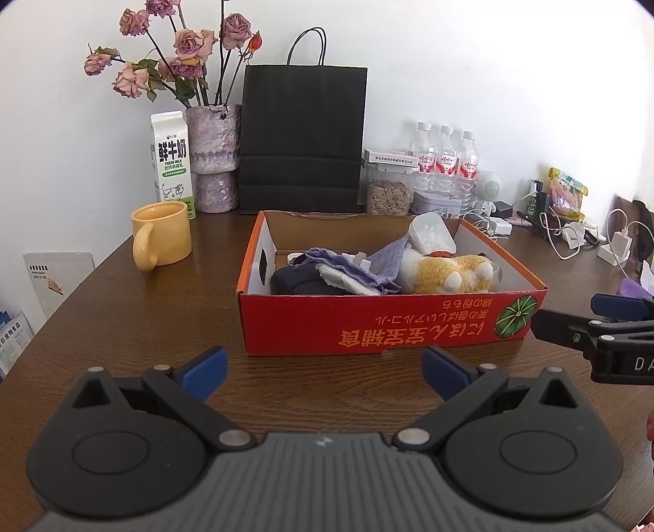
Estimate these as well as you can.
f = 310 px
### How far would I have to move to get from the spot at pixel 244,365 to the spot at pixel 126,330 in a straight line?
a) 15.5 centimetres
b) 2.7 centimetres
c) 8.6 centimetres
d) 4.8 centimetres
a) 15.5 centimetres

### How far would I have to move to get from the spot at pixel 260,22 to the spot at pixel 213,519 in a straight line?
a) 37.1 centimetres
b) 81.0 centimetres
b) 81.0 centimetres

### How far would I have to move to get from the spot at pixel 99,188 to the spot at pixel 516,250 in a straight line?
a) 209.2 centimetres
b) 109.3 centimetres
b) 109.3 centimetres

### What's the depth of the spot at pixel 99,188 in this frame?
a) 139.3 centimetres
b) 33.4 centimetres
c) 68.2 centimetres
c) 68.2 centimetres

